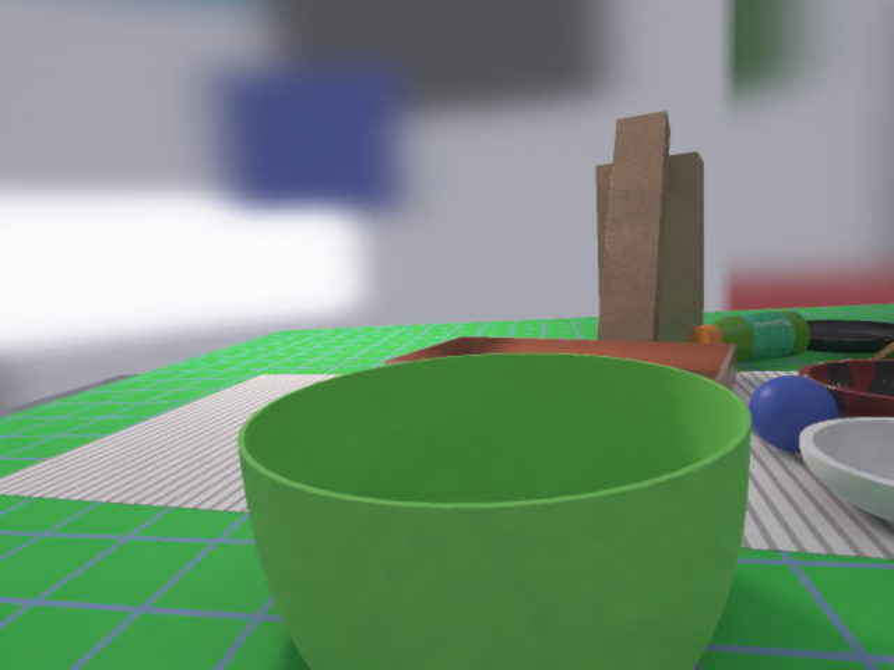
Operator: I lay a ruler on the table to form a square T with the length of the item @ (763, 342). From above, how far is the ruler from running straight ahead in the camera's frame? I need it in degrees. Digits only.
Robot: 9
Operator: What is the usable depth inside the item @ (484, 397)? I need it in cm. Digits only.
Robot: 6.4
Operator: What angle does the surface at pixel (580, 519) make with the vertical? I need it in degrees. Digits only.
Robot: 0
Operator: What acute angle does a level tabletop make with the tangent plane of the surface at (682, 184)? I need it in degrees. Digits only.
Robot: 90
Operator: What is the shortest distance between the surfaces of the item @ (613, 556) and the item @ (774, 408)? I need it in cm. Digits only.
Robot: 9.9
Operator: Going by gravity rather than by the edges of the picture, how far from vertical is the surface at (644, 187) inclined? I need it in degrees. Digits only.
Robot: 27
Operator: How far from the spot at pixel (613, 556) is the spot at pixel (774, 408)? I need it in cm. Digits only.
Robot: 21.0
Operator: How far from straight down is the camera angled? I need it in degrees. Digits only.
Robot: 81
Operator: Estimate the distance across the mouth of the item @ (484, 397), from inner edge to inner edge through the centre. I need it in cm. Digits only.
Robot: 15.0
